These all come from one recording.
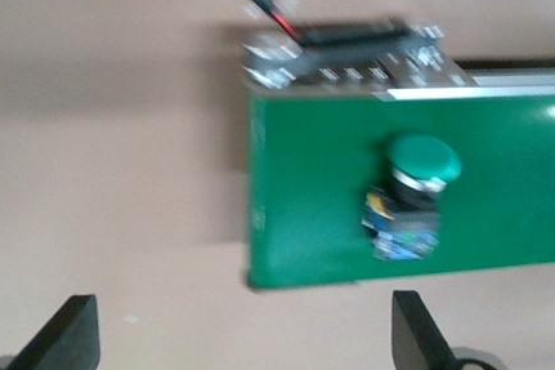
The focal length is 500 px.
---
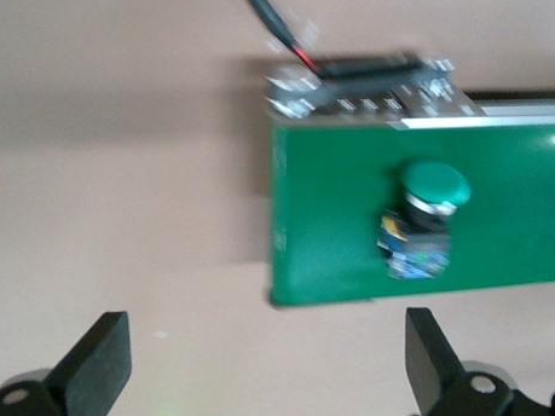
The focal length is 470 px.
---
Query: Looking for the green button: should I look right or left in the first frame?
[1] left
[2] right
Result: [2] right
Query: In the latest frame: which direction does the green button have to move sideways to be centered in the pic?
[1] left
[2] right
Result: [1] left
